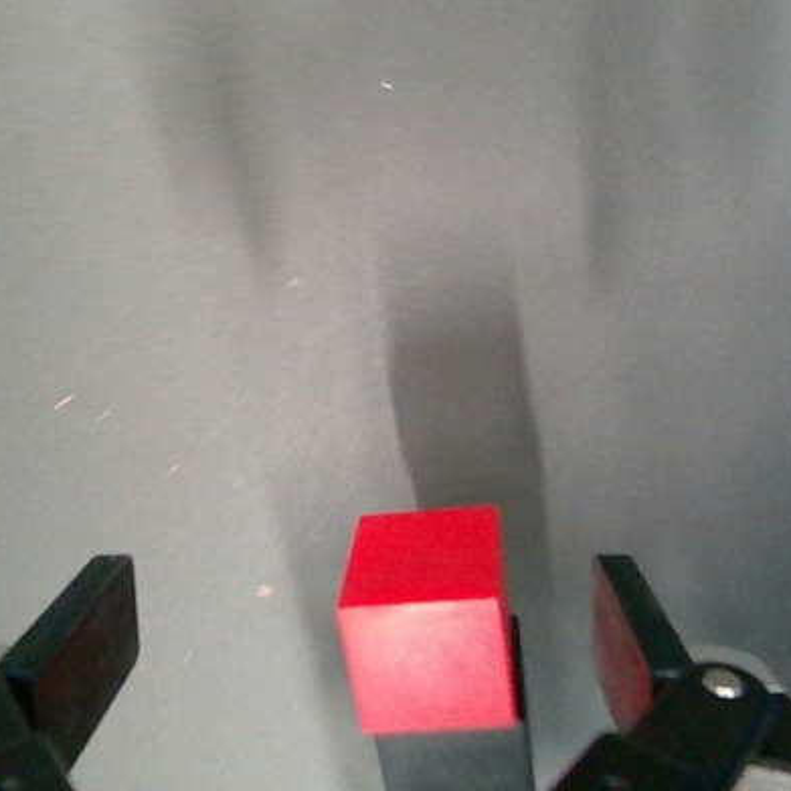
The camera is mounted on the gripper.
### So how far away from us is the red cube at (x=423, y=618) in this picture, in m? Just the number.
0.17

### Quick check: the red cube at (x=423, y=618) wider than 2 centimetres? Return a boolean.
True

